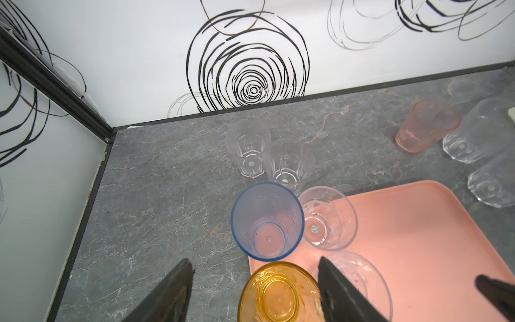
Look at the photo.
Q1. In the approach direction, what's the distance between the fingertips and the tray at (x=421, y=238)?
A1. 15.4 cm

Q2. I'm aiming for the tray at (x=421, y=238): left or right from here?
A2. Right

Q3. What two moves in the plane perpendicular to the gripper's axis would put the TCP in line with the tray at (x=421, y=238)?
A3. Right by 28.3 cm; down by 15.5 cm

